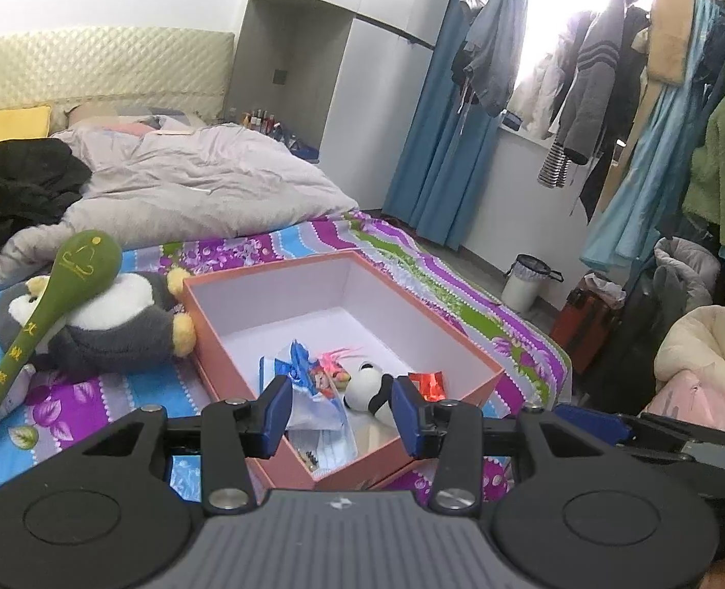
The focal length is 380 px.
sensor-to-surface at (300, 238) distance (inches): 34.9
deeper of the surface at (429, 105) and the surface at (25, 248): surface at (429, 105)
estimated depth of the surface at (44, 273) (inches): 19.8
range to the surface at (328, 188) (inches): 48.6
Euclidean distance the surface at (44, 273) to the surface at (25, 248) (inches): 2.4
